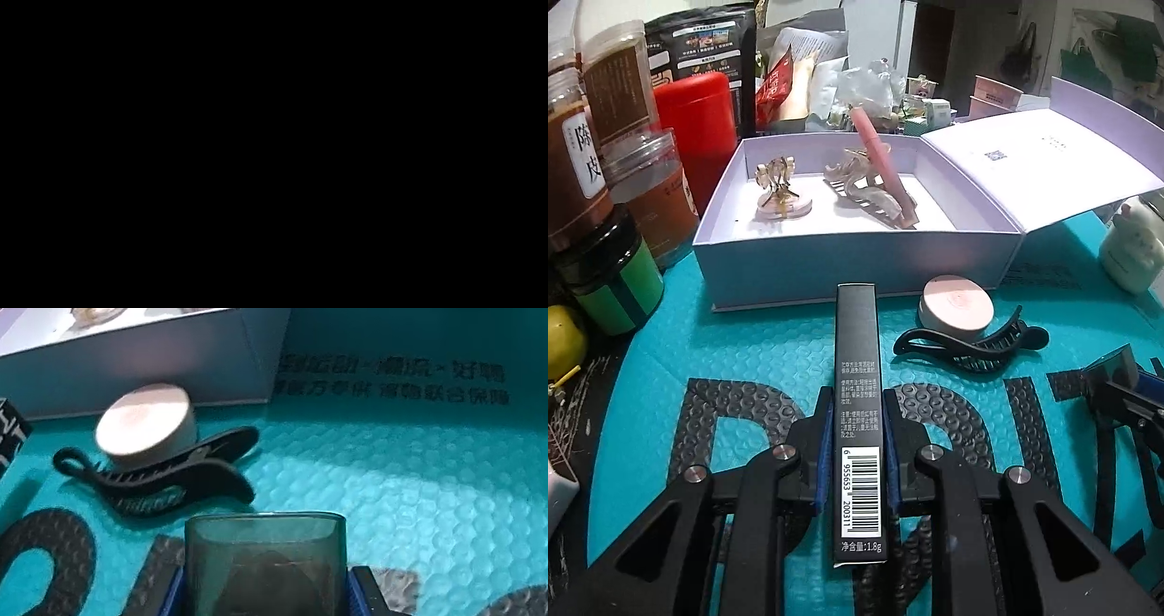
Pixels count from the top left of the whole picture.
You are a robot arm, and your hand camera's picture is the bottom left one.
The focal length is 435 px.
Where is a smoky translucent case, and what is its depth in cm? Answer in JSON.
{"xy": [265, 601], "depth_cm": 10.0}
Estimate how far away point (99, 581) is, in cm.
17.3
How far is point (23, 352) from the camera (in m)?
0.218
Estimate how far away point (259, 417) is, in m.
0.216
